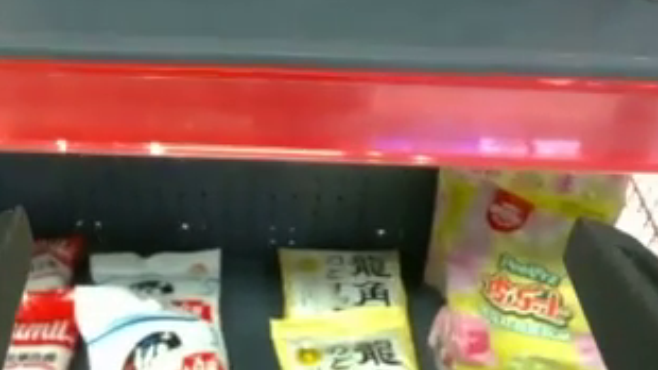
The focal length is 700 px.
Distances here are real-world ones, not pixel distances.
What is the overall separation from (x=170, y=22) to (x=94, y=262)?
421mm

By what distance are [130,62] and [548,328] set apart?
1.321 feet

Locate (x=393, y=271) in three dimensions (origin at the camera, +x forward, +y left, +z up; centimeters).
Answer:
(70.3, -6.3, -8.8)

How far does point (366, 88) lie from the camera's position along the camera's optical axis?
300 millimetres

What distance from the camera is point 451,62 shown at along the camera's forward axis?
30.3cm

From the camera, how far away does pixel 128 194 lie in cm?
67.9

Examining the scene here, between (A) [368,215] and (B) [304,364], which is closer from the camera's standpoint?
(B) [304,364]

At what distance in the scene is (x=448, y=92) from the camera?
30.3 centimetres

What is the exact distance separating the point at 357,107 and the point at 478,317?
343 millimetres

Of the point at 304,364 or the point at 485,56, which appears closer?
the point at 485,56

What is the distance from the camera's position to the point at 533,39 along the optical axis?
321 mm

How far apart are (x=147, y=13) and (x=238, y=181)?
1.190 feet

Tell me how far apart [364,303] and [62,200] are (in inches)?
12.37

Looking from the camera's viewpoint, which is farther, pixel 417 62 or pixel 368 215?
pixel 368 215

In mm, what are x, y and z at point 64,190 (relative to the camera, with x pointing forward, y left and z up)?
(672, 260, -6)

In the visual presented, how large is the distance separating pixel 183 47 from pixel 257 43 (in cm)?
3.1

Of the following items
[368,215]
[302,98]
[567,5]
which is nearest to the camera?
[302,98]

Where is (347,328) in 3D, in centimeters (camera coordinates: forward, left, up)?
(64.6, -1.6, -13.4)

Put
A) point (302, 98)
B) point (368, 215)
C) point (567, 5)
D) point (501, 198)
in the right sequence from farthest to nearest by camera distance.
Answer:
point (368, 215)
point (501, 198)
point (567, 5)
point (302, 98)

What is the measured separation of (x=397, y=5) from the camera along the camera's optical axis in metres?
0.341

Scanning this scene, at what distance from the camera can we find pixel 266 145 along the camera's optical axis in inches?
11.89

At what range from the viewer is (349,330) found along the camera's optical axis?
646 mm

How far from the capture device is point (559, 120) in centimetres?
31.0
